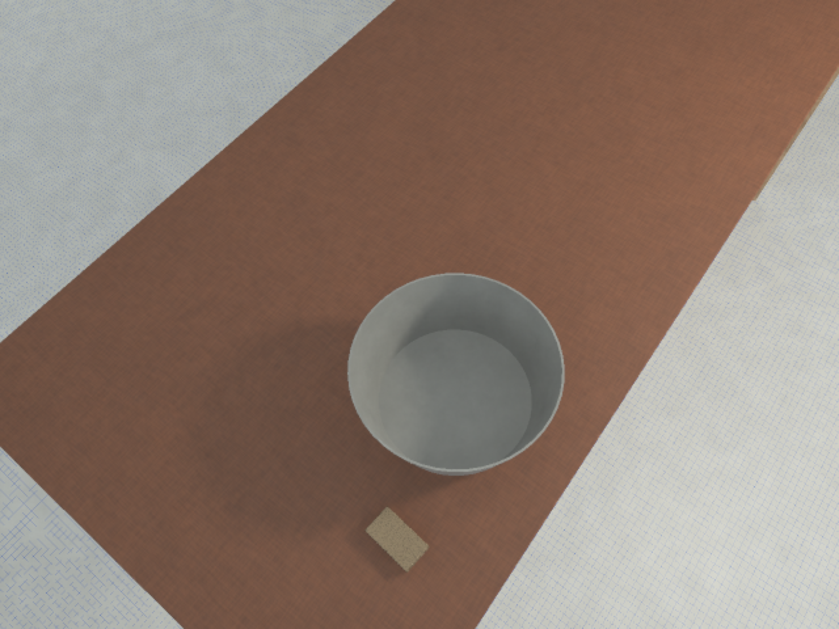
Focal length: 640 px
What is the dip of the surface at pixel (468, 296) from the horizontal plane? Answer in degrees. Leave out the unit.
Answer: 78
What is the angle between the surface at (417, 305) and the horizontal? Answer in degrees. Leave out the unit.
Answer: 78
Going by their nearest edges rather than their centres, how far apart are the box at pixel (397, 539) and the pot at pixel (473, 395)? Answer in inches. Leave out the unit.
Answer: 2.1
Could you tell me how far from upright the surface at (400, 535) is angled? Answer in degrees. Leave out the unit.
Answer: 90
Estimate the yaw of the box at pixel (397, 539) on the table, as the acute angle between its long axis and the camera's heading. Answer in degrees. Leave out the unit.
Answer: 43
